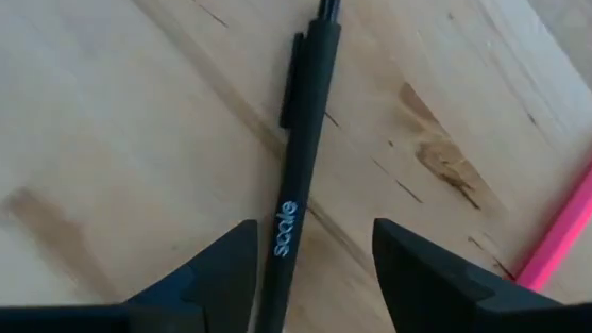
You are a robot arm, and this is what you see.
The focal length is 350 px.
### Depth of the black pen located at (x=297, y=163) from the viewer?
About 10.8 centimetres.

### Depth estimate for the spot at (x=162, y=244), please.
About 11.8 centimetres.

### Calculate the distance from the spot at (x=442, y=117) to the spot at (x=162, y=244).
About 10.4 centimetres.

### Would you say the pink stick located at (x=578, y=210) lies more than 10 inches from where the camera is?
No.

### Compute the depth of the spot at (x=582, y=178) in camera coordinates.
About 11.8 centimetres.

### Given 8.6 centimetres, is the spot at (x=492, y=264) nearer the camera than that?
No.

